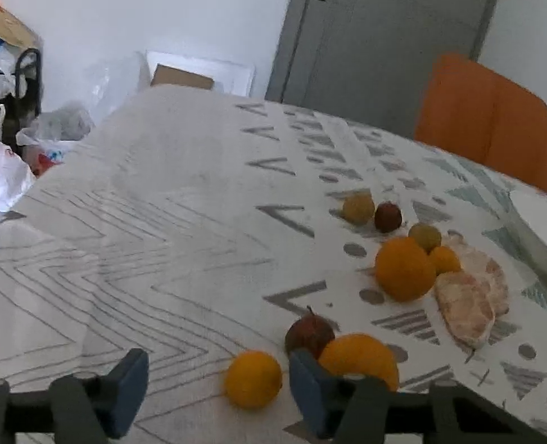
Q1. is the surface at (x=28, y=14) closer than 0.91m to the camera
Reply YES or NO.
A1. NO

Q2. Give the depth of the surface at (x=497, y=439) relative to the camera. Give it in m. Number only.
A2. 0.06

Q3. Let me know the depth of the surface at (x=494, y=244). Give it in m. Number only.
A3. 0.40

